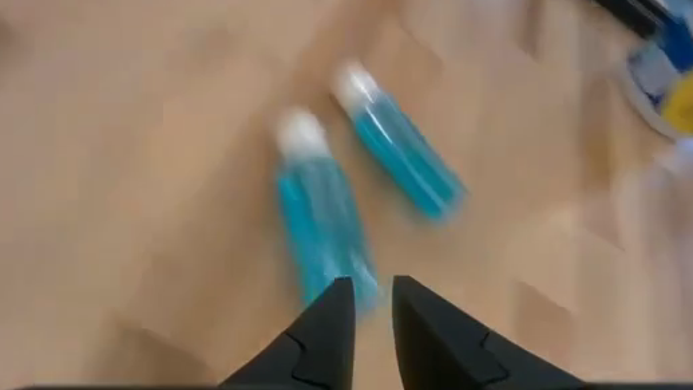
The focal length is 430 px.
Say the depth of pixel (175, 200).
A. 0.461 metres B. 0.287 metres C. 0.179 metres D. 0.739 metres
C

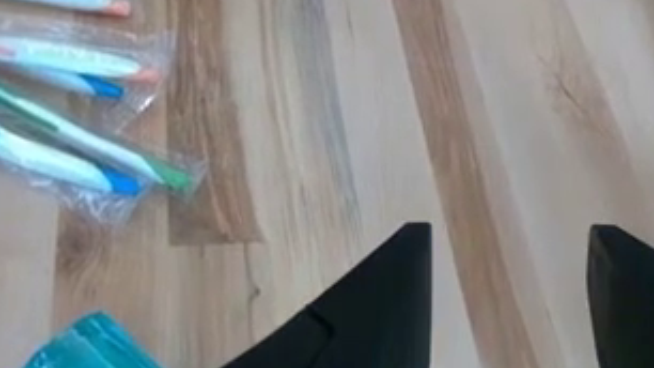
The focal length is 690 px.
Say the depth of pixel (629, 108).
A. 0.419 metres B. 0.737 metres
A

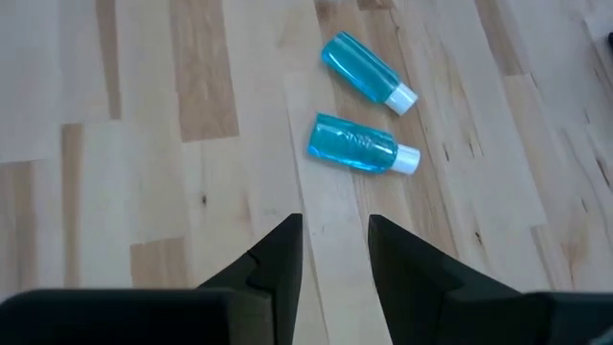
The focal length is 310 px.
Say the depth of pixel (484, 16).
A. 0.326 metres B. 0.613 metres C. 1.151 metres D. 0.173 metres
A

